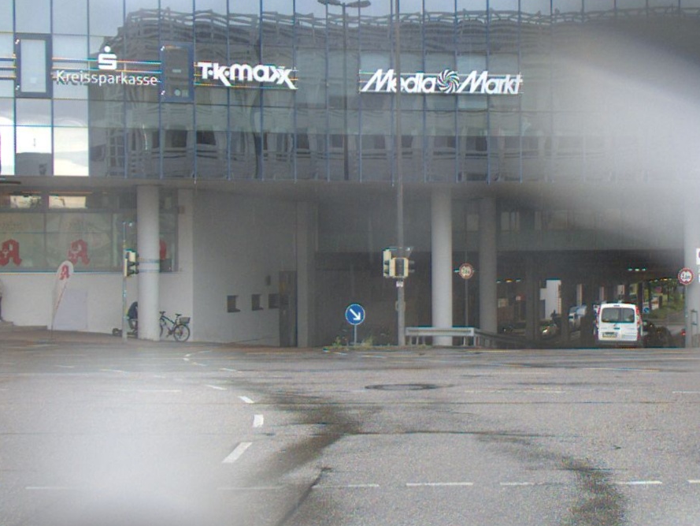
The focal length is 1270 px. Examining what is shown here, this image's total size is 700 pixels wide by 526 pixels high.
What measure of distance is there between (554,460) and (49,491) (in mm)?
4099

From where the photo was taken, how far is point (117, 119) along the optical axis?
4422cm

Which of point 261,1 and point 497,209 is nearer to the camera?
point 261,1

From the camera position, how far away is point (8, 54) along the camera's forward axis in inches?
1711

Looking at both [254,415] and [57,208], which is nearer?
[254,415]

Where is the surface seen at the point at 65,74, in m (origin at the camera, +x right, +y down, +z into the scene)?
(-9.55, -6.06, 43.49)

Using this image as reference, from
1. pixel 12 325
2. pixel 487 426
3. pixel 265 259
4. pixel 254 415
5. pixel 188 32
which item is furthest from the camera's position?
pixel 265 259

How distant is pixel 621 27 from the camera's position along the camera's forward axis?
47.1m

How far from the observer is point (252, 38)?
149 ft

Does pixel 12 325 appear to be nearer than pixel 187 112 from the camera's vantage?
No

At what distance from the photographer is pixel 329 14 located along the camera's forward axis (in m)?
46.1

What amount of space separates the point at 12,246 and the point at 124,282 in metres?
4.25

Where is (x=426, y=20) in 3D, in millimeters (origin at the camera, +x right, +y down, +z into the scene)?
(2816, -8533, 46915)

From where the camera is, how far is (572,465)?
10204 mm

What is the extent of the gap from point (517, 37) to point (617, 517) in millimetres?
40574

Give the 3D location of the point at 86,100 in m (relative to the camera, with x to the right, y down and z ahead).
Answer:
(-8.97, -5.26, 43.89)

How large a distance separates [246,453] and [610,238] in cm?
4653

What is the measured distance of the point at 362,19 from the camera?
4643 cm

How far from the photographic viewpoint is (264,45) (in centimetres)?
4581

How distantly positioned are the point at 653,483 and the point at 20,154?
36.9 m

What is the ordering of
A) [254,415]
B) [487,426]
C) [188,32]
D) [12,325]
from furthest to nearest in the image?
[12,325], [188,32], [254,415], [487,426]

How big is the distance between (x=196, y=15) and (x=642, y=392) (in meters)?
30.5

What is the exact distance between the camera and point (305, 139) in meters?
39.1
